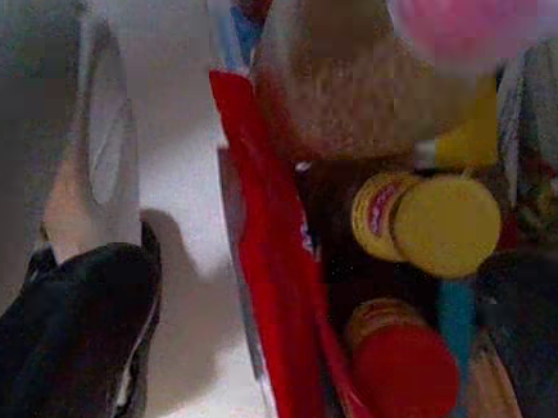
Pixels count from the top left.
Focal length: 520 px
Compare the depth of the spot at pixel column 502, row 301 and the spot at pixel column 77, row 351; which is closer to the camera?
=> The spot at pixel column 77, row 351.
Compare the depth of the spot at pixel column 504, row 358 and the spot at pixel column 213, row 55; which is closer to the camera?
=> The spot at pixel column 504, row 358.
Say the depth of the spot at pixel column 86, row 284.
=> Approximately 75 millimetres.
Need depth of the spot at pixel column 60, row 282 from the camera.
=> Approximately 75 millimetres.
Where along the depth axis is the spot at pixel column 126, row 262, counting from the camera?
=> Approximately 90 millimetres.
